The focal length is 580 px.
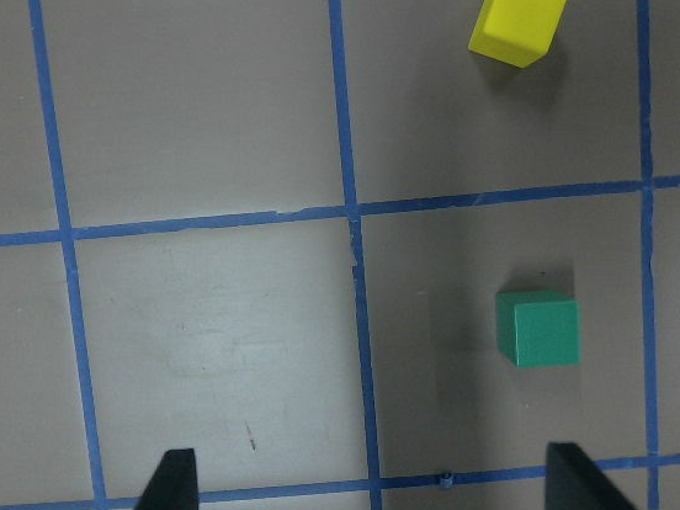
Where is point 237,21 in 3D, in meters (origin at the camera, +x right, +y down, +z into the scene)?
(-0.080, -0.181, 0.443)

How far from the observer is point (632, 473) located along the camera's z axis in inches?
19.83

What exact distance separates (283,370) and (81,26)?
1.045ft

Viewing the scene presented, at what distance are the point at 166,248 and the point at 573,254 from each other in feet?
1.095

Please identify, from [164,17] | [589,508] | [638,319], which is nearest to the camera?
[589,508]

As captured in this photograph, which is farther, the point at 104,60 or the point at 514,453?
the point at 514,453

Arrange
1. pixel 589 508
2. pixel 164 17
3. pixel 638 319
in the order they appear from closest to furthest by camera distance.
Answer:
pixel 589 508
pixel 164 17
pixel 638 319

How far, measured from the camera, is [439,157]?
46.3cm

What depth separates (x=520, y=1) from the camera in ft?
1.337

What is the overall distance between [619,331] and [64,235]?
467mm

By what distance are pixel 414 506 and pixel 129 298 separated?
0.305m

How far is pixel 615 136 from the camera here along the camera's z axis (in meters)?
0.461

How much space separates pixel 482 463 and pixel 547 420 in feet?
0.221

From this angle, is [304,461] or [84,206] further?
[304,461]

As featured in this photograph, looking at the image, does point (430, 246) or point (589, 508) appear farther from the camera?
point (430, 246)

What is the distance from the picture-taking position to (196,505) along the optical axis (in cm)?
13.6

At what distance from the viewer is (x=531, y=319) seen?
435 millimetres

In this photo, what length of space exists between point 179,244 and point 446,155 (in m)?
0.229

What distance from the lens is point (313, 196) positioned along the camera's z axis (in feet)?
1.532

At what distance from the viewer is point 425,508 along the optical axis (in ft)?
1.670

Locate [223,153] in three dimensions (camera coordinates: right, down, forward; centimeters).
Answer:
(-9.3, -8.2, 46.0)

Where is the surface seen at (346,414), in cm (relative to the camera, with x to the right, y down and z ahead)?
(0.6, 13.7, 49.5)

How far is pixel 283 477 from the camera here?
503 millimetres
